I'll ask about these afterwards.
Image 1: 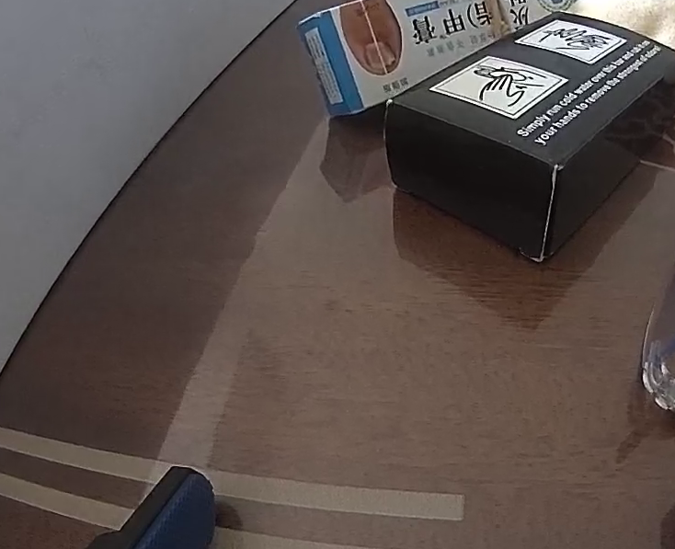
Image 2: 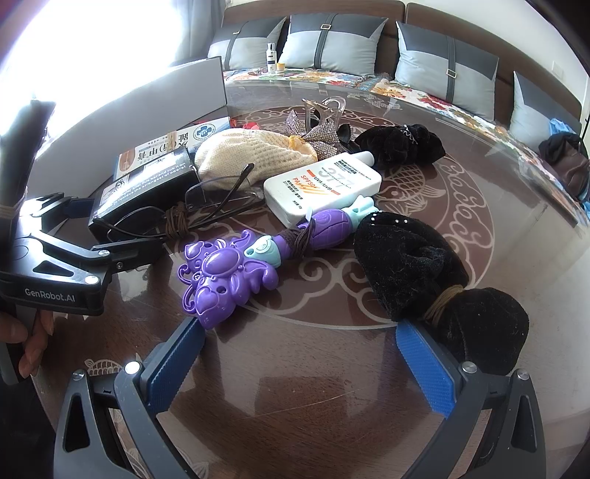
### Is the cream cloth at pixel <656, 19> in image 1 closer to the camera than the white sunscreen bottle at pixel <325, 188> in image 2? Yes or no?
No.

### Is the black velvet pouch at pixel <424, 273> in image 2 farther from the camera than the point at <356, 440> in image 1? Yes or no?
No.

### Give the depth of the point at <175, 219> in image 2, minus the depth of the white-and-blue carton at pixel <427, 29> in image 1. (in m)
-0.061

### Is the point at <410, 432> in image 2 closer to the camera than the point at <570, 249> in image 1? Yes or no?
Yes.

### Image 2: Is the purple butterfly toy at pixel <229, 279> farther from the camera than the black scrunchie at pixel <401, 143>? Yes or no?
No.

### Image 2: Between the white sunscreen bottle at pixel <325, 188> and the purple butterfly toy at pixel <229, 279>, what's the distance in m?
0.092

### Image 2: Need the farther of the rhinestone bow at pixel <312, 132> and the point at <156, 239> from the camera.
rhinestone bow at pixel <312, 132>

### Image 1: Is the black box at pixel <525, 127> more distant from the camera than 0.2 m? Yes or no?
No.

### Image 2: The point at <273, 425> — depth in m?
0.084

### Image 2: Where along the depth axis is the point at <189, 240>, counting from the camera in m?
0.149

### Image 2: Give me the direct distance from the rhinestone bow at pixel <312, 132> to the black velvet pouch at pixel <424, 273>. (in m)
0.163

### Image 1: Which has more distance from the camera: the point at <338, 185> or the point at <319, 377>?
point at <338, 185>

